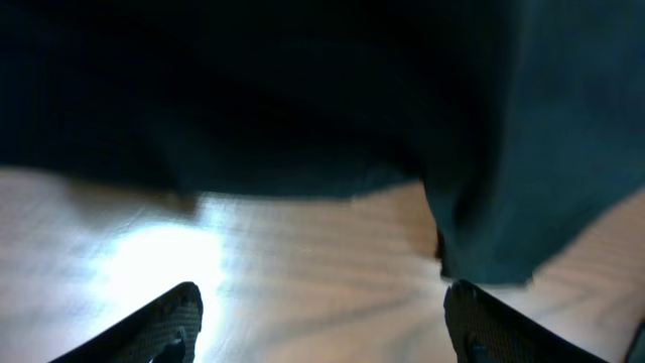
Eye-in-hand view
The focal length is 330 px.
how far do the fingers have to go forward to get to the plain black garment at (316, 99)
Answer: 1.6 in
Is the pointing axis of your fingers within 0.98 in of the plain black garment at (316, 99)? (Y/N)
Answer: N
